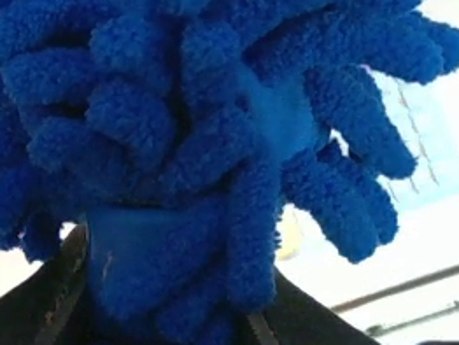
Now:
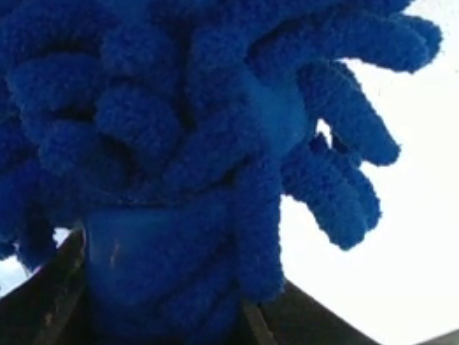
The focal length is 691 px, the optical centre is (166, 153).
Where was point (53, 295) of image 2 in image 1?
on the gripper
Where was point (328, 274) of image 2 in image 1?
out of view
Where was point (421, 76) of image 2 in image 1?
out of view
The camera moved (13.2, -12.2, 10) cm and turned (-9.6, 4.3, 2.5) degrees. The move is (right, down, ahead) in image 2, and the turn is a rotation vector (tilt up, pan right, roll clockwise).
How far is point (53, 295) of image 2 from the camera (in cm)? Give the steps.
In image 1: it moves with the camera, so can't triangulate
Estimated depth ≈ 10.2 cm
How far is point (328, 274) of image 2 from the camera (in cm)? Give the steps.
In image 1: out of view, so can't triangulate
Estimated depth ≈ 25.1 cm
